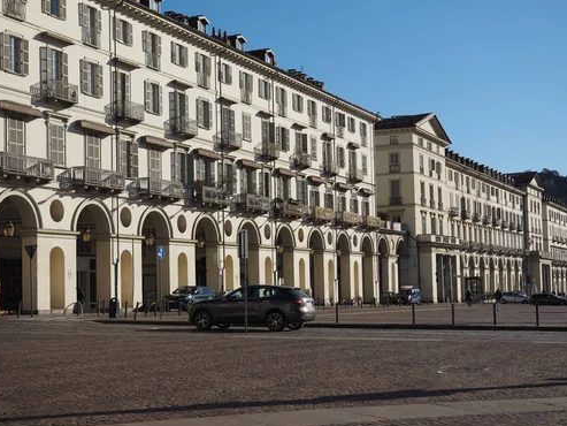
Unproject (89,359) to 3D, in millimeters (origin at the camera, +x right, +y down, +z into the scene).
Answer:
(-3938, 2971, 17530)

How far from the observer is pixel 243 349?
20153mm

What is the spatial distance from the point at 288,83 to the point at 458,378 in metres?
56.0

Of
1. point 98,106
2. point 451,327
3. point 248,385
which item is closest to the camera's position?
point 248,385

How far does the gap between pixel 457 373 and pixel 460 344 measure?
6.80 m

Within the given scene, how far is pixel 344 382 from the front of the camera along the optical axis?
520 inches

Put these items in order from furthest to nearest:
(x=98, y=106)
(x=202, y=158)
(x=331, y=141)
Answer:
1. (x=331, y=141)
2. (x=202, y=158)
3. (x=98, y=106)

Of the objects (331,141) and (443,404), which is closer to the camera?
(443,404)

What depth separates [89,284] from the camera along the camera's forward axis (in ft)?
172

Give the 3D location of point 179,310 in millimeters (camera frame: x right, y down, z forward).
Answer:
(-5477, 5142, 45721)

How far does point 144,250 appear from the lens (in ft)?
185

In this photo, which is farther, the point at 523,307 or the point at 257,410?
the point at 523,307

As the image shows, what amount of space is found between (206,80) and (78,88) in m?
13.0

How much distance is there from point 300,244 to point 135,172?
21405 mm

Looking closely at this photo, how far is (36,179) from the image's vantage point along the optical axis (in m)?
42.0

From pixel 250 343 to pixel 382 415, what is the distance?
12416 millimetres

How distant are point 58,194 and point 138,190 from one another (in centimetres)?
657

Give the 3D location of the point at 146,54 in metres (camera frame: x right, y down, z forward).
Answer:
(-8.18, -9.45, 51.66)

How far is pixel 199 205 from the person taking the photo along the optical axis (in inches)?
2183

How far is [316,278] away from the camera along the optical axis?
72.4 metres

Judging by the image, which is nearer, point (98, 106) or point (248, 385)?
point (248, 385)

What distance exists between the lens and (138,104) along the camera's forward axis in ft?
165

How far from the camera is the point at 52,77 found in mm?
44356
